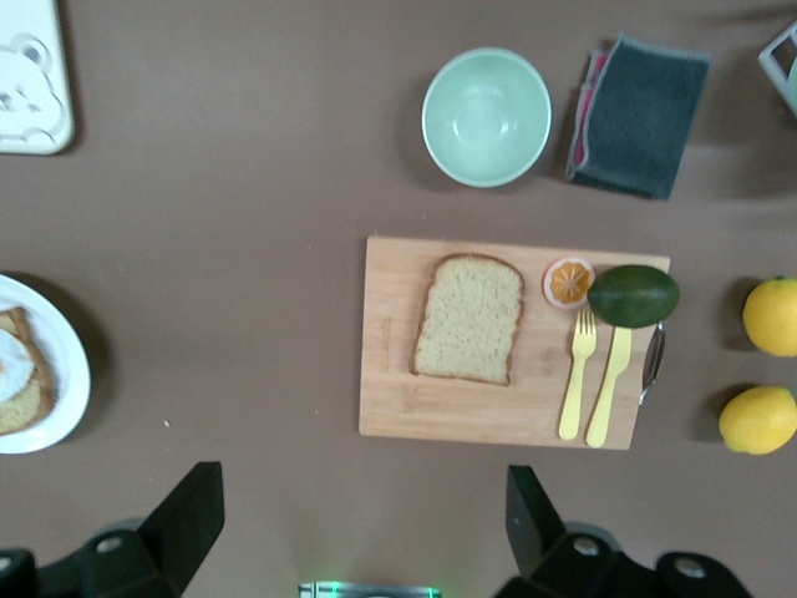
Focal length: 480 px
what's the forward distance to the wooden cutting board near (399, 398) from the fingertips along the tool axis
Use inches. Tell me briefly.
15.7 inches ahead.
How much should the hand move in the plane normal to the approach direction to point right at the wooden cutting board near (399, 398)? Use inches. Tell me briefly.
Move the gripper 0.5 inches right and 4.0 inches down.
